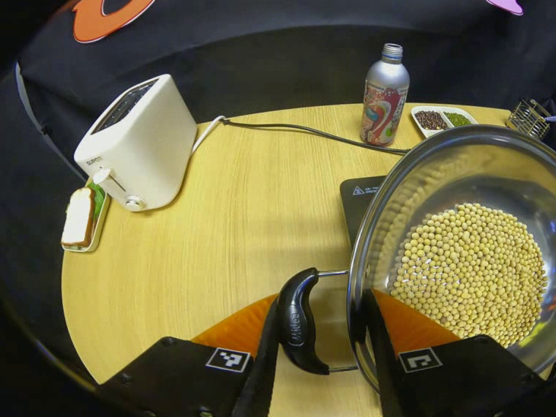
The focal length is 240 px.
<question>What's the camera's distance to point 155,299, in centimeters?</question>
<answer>Somewhere near 27.5 centimeters.</answer>
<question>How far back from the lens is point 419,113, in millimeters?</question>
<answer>352 millimeters or so.</answer>
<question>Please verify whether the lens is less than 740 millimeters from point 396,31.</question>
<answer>Yes.</answer>
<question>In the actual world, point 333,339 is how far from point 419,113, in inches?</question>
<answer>They're about 17.7 inches apart.</answer>
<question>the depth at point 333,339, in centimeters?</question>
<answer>21.5 centimeters.</answer>
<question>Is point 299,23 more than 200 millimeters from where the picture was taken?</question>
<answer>Yes.</answer>
